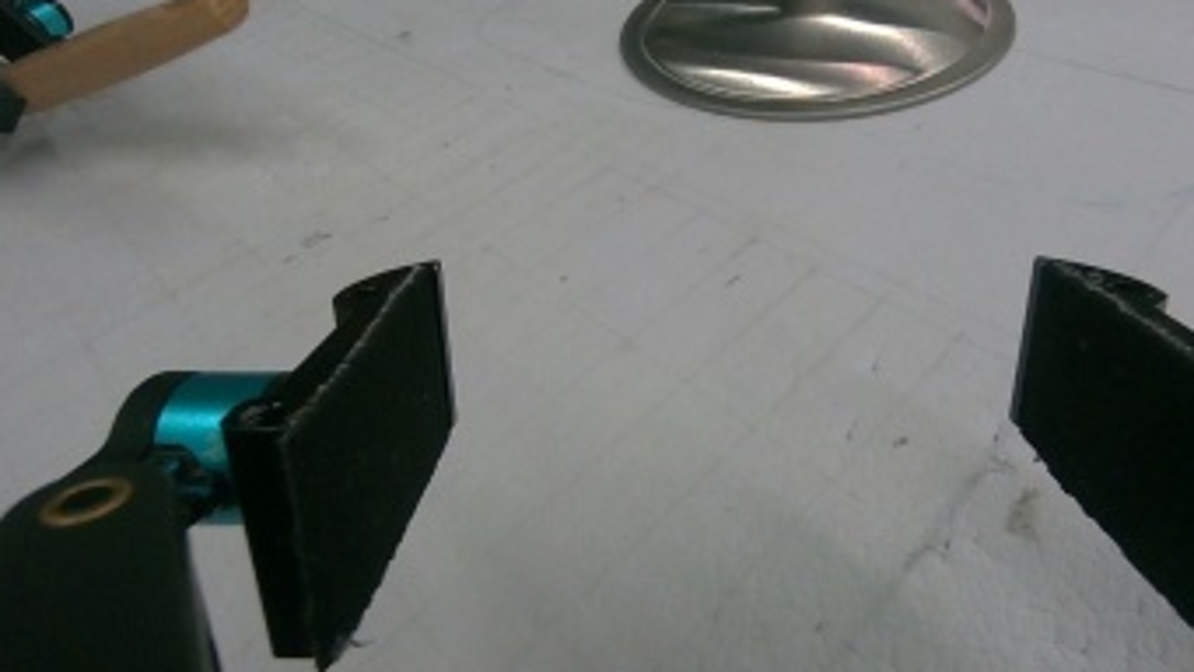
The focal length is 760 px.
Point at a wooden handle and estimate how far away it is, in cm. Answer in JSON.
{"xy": [152, 36], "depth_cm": 24.6}
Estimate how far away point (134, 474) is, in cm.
5.9
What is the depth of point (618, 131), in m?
0.255
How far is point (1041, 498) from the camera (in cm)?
13.9
